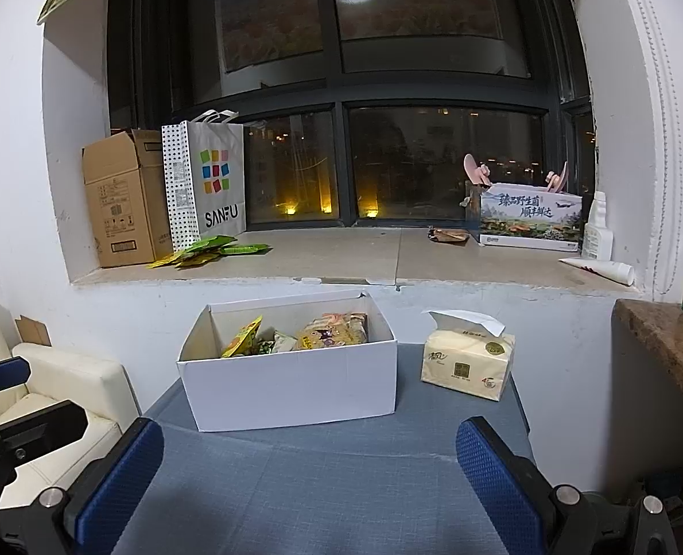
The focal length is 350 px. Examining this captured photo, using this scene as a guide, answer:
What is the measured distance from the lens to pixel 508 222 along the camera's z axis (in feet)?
2.727

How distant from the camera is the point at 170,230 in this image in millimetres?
948

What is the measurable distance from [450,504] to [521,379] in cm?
41.2

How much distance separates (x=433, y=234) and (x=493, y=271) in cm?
26.8

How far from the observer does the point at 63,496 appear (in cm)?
5.2

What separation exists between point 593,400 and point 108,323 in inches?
48.63

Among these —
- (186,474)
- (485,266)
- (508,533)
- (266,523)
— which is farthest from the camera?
(485,266)

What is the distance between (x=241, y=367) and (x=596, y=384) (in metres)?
0.720

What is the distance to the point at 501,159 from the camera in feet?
3.319

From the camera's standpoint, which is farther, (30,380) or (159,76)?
(159,76)

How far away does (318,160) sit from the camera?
1136mm

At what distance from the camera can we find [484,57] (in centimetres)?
93.0

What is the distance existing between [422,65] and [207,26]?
2.941 ft

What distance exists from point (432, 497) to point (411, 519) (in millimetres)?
38

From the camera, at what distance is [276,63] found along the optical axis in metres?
1.088

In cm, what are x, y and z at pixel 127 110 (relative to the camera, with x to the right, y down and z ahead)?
(-78.9, -67.3, 106.4)

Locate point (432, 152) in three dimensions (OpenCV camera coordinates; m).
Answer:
(0.292, -0.400, 1.051)

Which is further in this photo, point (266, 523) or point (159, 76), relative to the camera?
point (159, 76)

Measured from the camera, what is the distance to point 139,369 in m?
0.836

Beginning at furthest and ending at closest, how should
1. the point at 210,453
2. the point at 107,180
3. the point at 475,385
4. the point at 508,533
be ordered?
the point at 107,180, the point at 475,385, the point at 210,453, the point at 508,533

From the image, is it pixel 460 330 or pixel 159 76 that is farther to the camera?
pixel 159 76

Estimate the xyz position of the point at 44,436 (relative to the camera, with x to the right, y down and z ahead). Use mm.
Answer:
(-116, 59, 91)

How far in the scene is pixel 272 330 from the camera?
1.995 ft
